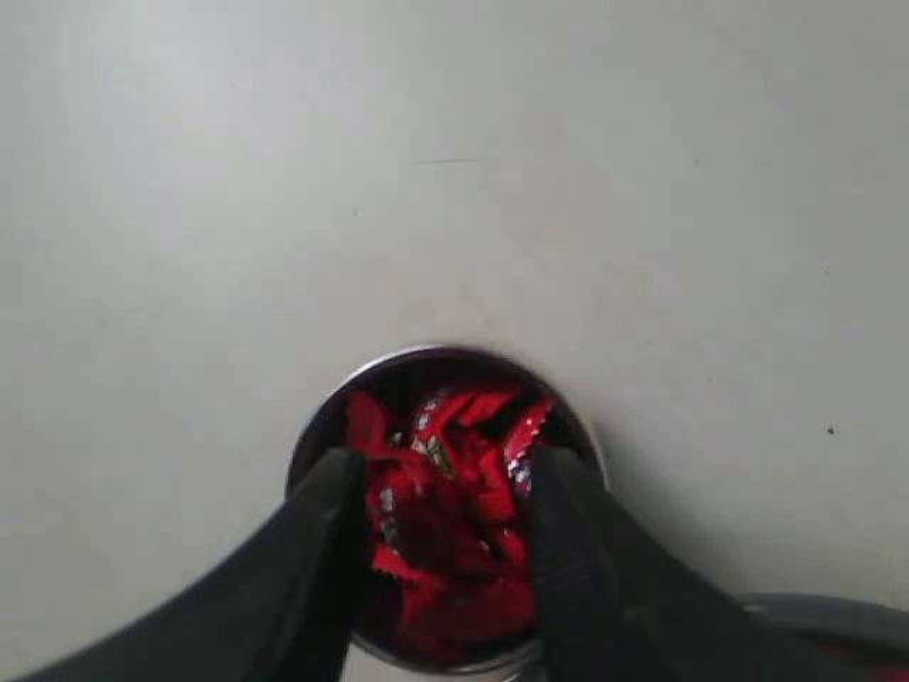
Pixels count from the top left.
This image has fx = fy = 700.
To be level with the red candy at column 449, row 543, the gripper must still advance 2.4 centimeters.
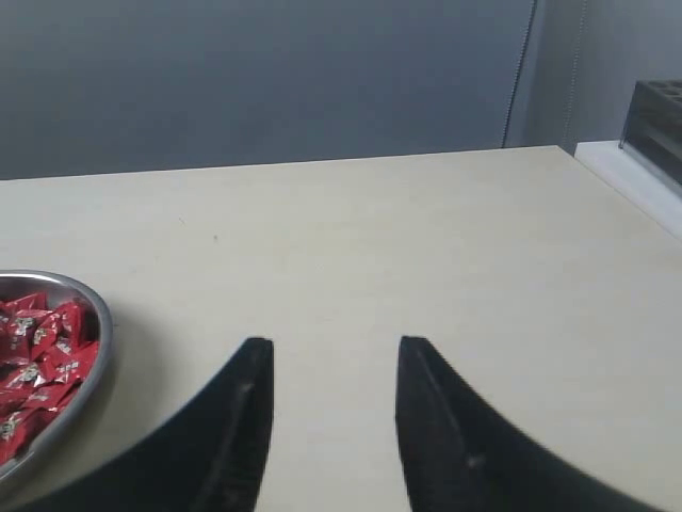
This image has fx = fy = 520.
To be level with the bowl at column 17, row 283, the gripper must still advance 28.2 centimeters.
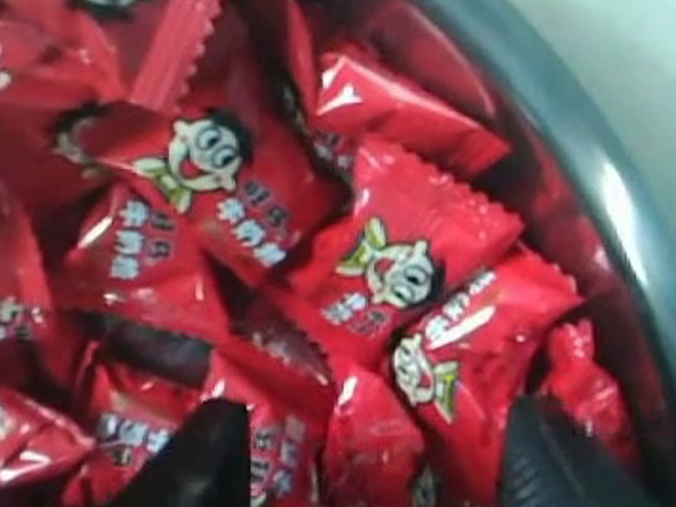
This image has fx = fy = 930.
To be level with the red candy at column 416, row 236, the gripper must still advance 2.8 centimeters.
